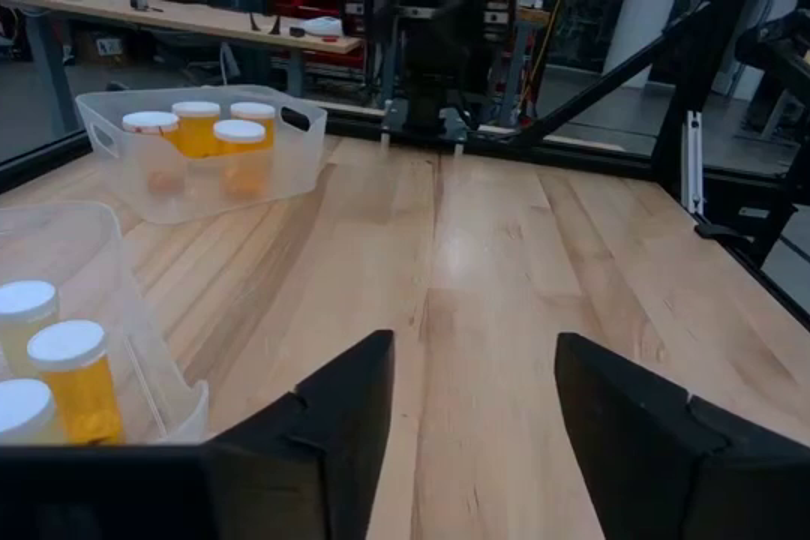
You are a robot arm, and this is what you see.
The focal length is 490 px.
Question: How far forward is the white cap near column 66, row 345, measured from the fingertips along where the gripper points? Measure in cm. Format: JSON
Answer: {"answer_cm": 8.5}

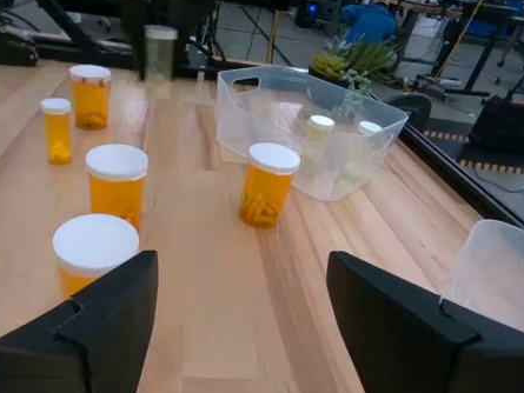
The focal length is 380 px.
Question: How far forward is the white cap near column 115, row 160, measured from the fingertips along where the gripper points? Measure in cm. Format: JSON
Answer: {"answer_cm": 18.5}

